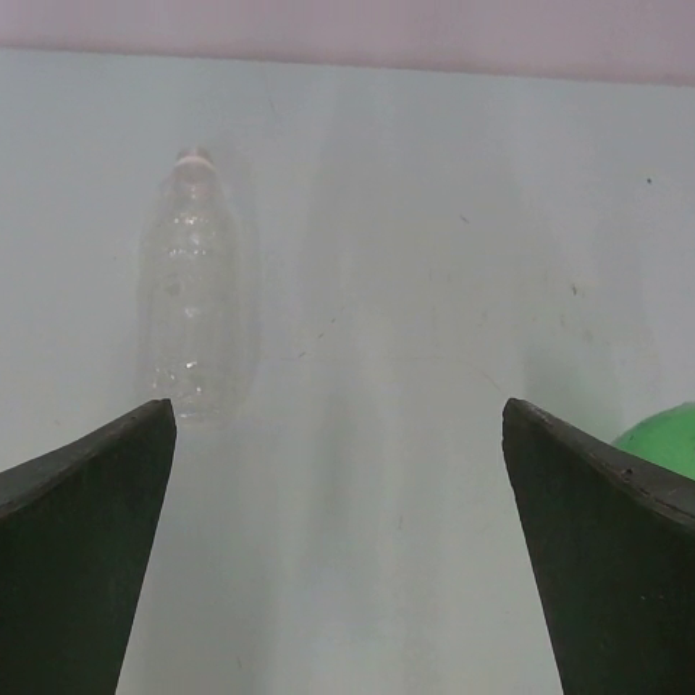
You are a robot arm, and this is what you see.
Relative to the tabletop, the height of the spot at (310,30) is 3 cm.
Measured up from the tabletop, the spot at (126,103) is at 0 cm.
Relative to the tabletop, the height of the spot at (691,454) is 11 cm.
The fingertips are 20 cm off the tabletop.
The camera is 34 cm above the tabletop.
